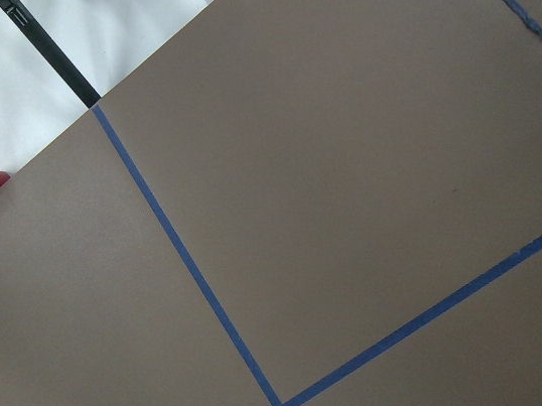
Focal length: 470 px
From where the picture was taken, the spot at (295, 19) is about 49.4 cm away.
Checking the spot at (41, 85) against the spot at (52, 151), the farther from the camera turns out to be the spot at (41, 85).
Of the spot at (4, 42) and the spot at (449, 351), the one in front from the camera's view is the spot at (449, 351).
